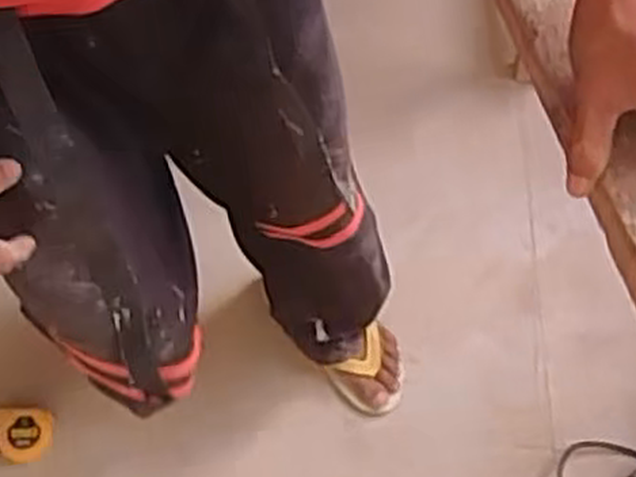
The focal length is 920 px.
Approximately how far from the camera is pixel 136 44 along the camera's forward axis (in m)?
0.594

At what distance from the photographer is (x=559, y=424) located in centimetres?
123.8

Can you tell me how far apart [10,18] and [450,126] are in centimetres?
99.9

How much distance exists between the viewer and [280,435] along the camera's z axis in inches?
48.47

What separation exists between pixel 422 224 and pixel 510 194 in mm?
138

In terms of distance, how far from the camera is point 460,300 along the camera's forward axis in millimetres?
1315

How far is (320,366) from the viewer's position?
122.6 cm

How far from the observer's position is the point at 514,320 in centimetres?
130.0

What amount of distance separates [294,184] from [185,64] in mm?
183

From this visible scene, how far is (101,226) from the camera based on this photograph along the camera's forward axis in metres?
0.598

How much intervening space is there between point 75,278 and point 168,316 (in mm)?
98

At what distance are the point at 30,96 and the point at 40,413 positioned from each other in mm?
720

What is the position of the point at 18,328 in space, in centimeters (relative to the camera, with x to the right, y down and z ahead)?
(-39.6, 11.6, 120.3)

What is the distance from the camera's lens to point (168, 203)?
73.2 cm

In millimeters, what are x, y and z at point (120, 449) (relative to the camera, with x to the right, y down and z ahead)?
(-258, 267, 1201)

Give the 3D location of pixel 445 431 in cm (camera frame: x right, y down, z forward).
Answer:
(16.0, 24.4, 123.3)

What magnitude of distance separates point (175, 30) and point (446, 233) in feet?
2.656

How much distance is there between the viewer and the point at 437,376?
126.6cm
